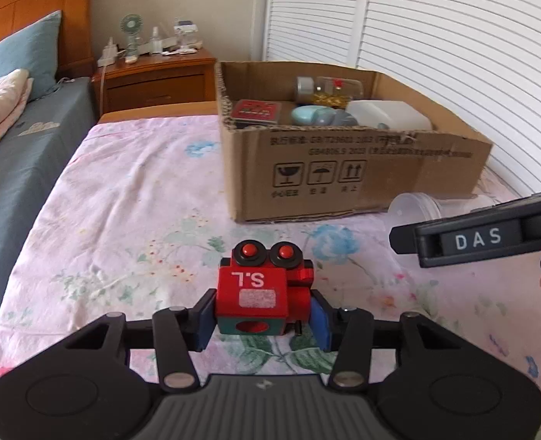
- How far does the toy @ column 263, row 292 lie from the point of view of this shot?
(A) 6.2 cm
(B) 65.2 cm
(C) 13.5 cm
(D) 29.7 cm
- (C)
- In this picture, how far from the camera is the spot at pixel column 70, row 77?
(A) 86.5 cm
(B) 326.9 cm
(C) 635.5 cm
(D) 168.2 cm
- (A)
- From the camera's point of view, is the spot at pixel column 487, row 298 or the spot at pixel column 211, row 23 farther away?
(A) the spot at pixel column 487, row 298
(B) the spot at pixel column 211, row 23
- (B)
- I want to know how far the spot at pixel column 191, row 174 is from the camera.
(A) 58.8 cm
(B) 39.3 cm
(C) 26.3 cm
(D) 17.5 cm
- (C)
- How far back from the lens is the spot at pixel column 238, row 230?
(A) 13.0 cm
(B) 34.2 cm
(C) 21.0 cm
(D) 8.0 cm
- (C)
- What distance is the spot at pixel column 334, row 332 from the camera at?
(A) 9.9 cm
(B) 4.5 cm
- (A)
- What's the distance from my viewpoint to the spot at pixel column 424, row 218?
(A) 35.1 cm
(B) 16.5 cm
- (B)
